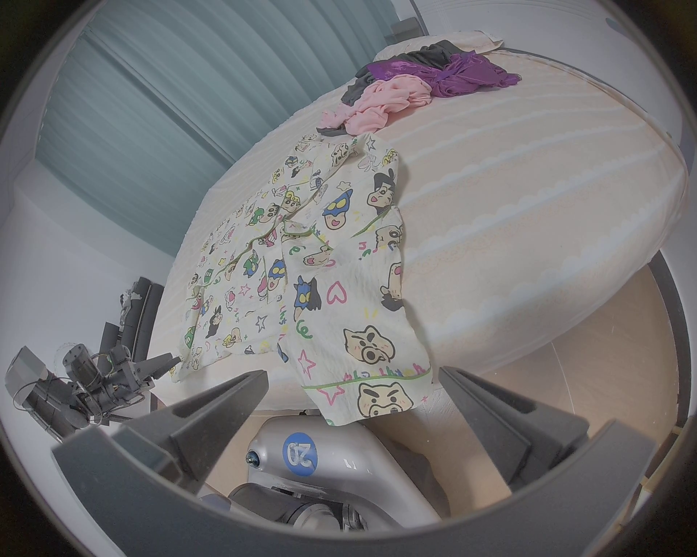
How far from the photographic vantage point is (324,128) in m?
0.419

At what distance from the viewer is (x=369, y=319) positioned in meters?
0.151

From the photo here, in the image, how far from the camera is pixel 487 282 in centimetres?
13.5

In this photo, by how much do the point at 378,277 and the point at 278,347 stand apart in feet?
0.429

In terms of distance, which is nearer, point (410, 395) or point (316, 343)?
point (410, 395)

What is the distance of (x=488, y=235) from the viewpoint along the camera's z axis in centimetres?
14.7

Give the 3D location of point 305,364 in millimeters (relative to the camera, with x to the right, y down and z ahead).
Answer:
(-41, 84, 170)

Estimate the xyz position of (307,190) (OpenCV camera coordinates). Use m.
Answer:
(-0.074, -0.161, 0.318)

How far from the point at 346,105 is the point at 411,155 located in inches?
10.78

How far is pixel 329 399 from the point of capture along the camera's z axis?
0.148 metres

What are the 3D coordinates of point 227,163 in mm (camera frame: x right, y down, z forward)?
(-1039, -996, 1279)

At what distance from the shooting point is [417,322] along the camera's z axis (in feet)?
0.499

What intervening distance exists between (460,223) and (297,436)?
47.5 cm

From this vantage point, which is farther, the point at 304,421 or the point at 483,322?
the point at 304,421

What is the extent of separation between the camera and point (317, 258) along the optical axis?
0.749 ft

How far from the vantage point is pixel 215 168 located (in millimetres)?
1274

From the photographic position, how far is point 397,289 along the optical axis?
171 millimetres

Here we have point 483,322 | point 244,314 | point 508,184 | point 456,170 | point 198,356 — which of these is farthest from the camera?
point 198,356

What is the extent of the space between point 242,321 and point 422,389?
0.837 ft

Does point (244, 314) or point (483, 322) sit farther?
point (244, 314)

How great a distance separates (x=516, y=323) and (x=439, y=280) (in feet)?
0.245

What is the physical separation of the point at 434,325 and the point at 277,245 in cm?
25.6

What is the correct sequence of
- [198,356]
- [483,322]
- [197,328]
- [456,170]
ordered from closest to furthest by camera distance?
[483,322], [456,170], [198,356], [197,328]
